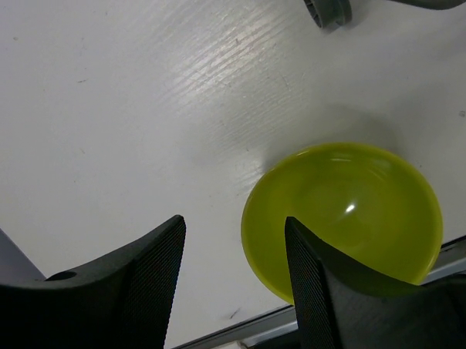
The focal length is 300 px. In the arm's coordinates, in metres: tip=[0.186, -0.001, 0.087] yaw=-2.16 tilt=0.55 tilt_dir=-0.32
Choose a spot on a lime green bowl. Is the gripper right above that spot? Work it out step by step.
Lime green bowl: at (360, 198)
Going straight down, the gripper lands at: (244, 198)
Error right in the picture ≈ 0.074 m
Error up in the picture ≈ -0.010 m
Picture right, in the arm's axes = (cos(yaw), sin(yaw)) = (cos(-2.16), sin(-2.16)) = (-0.556, -0.831)
Picture up, in the arm's axes = (-sin(yaw), cos(yaw)) = (0.831, -0.556)
Move = error right × picture right + error up × picture up = 0.074 × (-0.556, -0.831) + (-0.010) × (0.831, -0.556) = (-0.049, -0.056) m
New position = tip + move = (0.186, -0.001) + (-0.049, -0.056) = (0.137, -0.057) m
Length of the move = √((-0.049)² + (-0.056)²) = 0.074 m
Lined up (within 0.02 m)? 0.074 ≥ 0.02, so no
